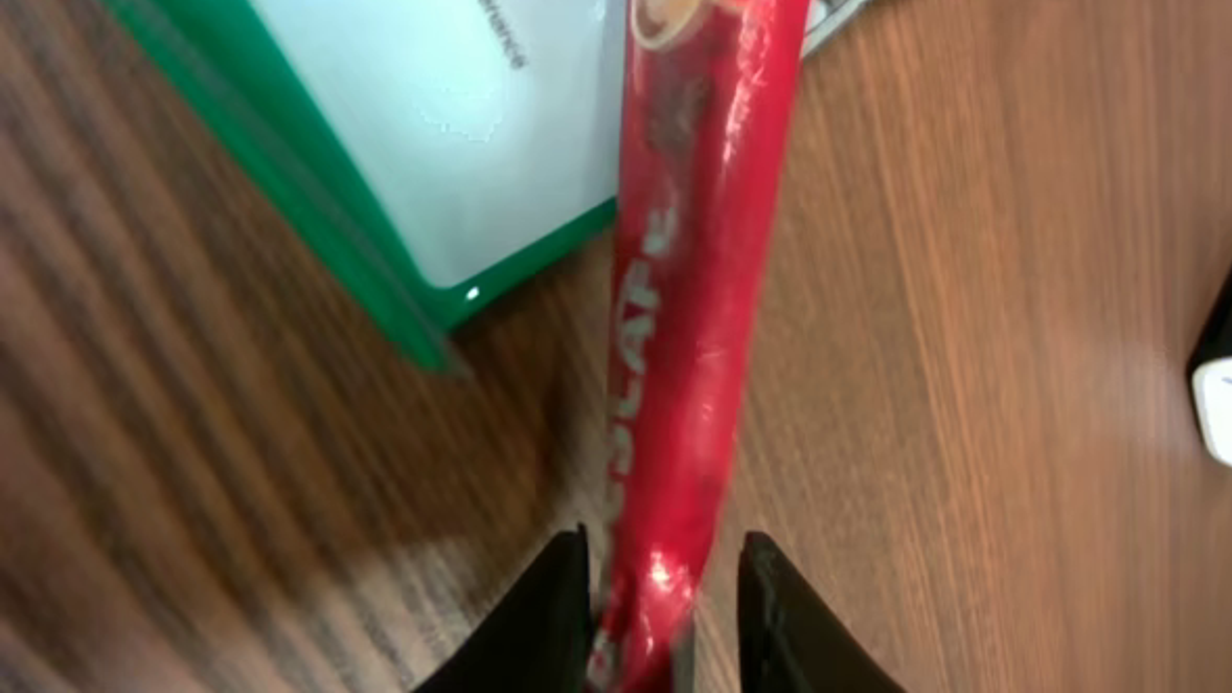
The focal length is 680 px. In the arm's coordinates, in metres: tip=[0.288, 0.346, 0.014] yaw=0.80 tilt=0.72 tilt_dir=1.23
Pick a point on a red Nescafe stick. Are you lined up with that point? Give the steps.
Red Nescafe stick: at (718, 1)
Where the gripper would land if lowered vertically: (576, 507)
Offset right in the image ≈ -0.002 m
Offset up in the image ≈ 0.071 m
Image right, in the arm's axes = (cos(yaw), sin(yaw)) = (cos(0.80), sin(0.80)) = (0.697, 0.717)
Image up, in the arm's axes = (-sin(yaw), cos(yaw)) = (-0.717, 0.697)
Move = offset right × image right + offset up × image up = -0.002 × (0.697, 0.717) + 0.071 × (-0.717, 0.697) = (-0.052, 0.048) m
Goal = tip + move = (0.288, 0.346) + (-0.052, 0.048) = (0.236, 0.394) m
Distance to move = √((-0.052)² + 0.048²) = 0.071 m
Lined up (within 0.02 m)? 0.071 ≥ 0.02, so no
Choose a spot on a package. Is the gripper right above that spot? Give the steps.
Package: at (392, 65)
Where the gripper would land if lowered vertically: (576, 507)
Offset right in the image ≈ -0.031 m
Offset up in the image ≈ 0.065 m
Image right, in the arm's axes = (cos(yaw), sin(yaw)) = (cos(0.80), sin(0.80)) = (0.697, 0.717)
Image up, in the arm's axes = (-sin(yaw), cos(yaw)) = (-0.717, 0.697)
Move = offset right × image right + offset up × image up = -0.031 × (0.697, 0.717) + 0.065 × (-0.717, 0.697) = (-0.068, 0.023) m
Goal = tip + move = (0.288, 0.346) + (-0.068, 0.023) = (0.220, 0.369) m
Distance to move = √((-0.068)² + 0.023²) = 0.072 m
Lined up (within 0.02 m)? 0.072 ≥ 0.02, so no
